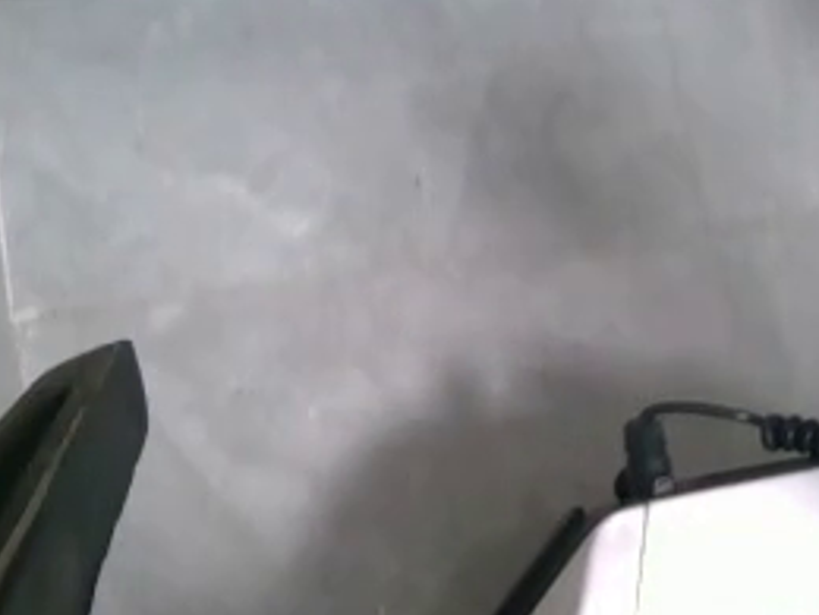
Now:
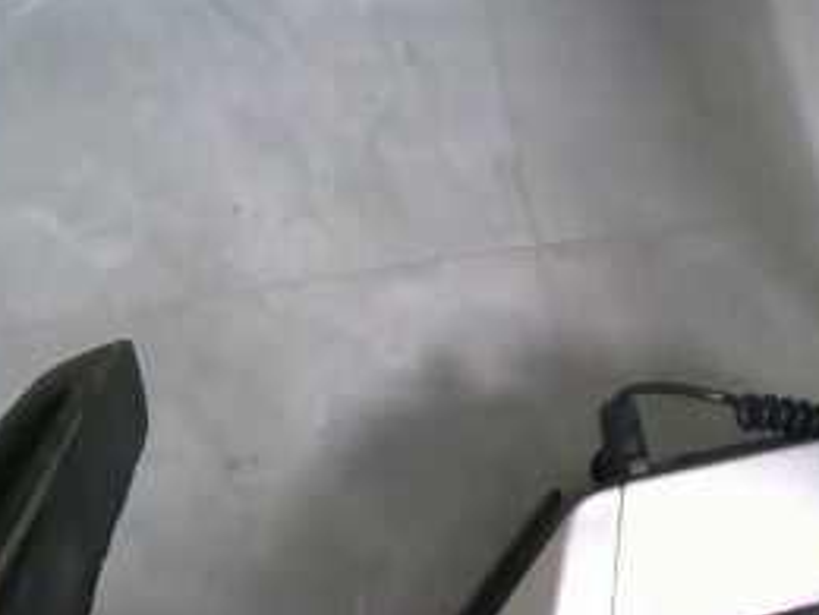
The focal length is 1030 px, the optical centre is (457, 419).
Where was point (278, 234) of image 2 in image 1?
[458, 209]
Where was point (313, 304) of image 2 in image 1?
[492, 276]
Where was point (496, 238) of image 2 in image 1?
[666, 216]
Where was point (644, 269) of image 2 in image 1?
[808, 249]
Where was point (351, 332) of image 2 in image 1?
[528, 304]
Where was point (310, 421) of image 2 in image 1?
[489, 389]
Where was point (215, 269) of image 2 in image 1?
[398, 241]
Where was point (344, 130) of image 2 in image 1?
[521, 110]
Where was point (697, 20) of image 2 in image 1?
out of view
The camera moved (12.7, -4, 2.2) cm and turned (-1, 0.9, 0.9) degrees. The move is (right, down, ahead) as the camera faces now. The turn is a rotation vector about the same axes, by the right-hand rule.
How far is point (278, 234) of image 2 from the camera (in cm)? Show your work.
In image 1: (458, 209)
Lens distortion: small
With the camera's turn undone = (458, 209) rotated by (1, -0.9, -0.9) degrees = (438, 190)
Shift in x = 438 - 278 = 160 px
Pixels from centre = 438 - 457 = -19 px
Depth = (focal length · move right - pixels from centre · move ahead) / shift = (1030 · 12.7 - (-19) · 2.2) / 160 = (13081 - (-41.8)) / 160 = 13122.8 / 160 = 82.0 cm
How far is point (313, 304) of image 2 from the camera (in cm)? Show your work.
In image 1: (492, 276)
Lens distortion: small
With the camera's turn undone = (492, 276) rotated by (1, -0.9, -0.9) degrees = (473, 257)
Shift in x = 473 - 313 = 160 px
Pixels from centre = 473 - 457 = 16 px
Depth = (focal length · move right - pixels from centre · move ahead) / shift = (1030 · 12.7 - 16 · 2.2) / 160 = (13081 - 35.2) / 160 = 13045.8 / 160 = 81.5 cm
